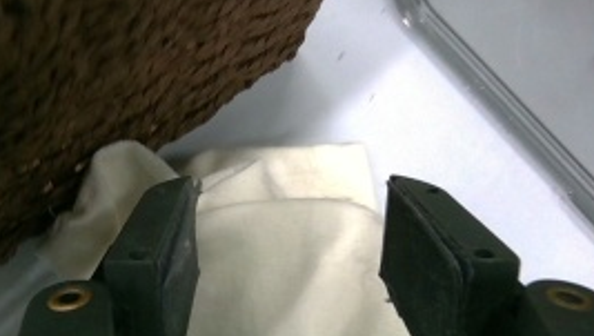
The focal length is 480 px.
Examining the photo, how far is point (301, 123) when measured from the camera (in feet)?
0.634

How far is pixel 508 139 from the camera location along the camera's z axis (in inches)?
8.69

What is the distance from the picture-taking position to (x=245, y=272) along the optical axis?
160mm

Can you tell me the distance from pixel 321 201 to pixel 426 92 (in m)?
0.077

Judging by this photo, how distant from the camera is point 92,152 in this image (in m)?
0.136

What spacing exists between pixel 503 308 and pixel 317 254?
9.5cm

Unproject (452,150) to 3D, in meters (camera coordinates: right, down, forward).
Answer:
(0.065, -0.007, 0.210)

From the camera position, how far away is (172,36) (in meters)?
0.114

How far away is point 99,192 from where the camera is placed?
13.7 centimetres

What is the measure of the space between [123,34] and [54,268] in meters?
0.085

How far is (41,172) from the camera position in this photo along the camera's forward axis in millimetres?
121

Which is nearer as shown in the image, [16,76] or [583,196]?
[16,76]

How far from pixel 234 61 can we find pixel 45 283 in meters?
0.095

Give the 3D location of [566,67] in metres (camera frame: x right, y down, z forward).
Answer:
(0.128, -0.048, 0.246)

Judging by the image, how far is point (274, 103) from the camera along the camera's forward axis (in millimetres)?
193

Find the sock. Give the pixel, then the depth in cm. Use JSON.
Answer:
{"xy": [285, 308], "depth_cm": 15.8}

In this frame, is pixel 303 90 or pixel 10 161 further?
pixel 303 90
